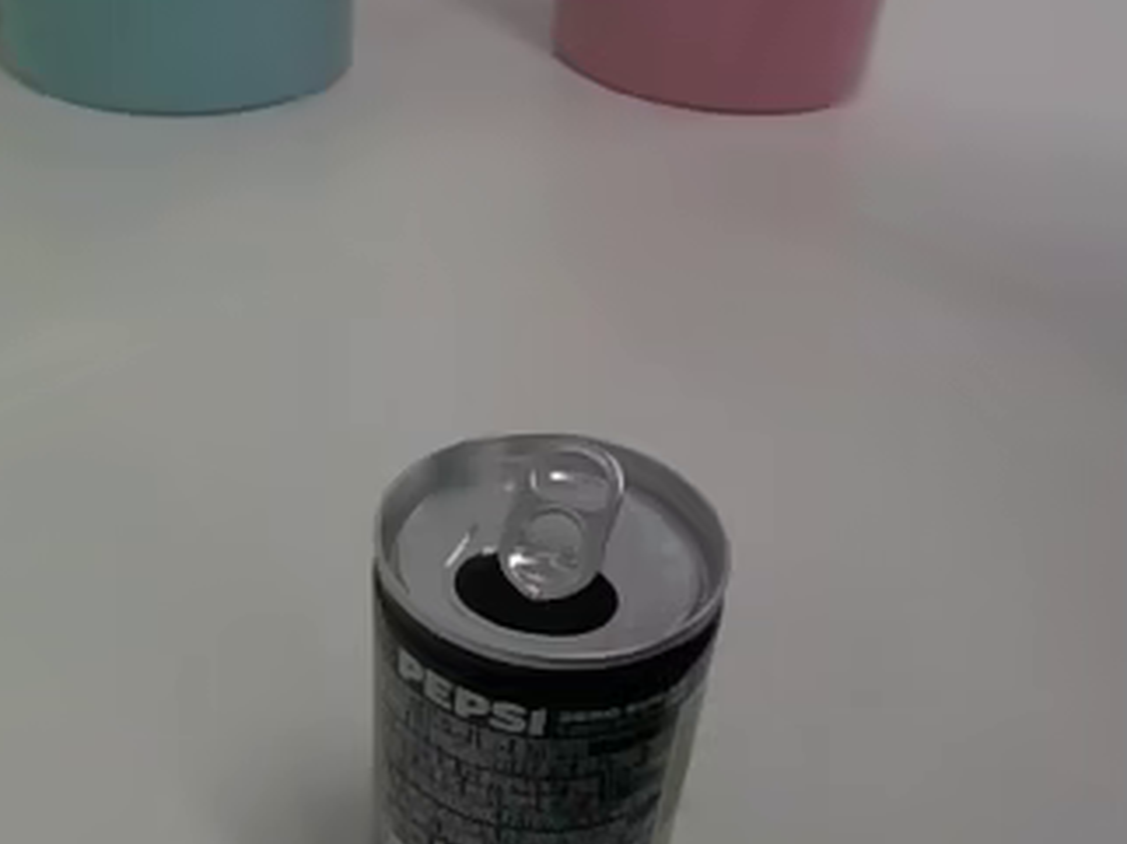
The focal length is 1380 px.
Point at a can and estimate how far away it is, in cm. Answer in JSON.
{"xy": [540, 656], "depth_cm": 18.4}
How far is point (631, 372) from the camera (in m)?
0.43
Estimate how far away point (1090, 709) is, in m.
0.33
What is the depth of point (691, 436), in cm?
40.8
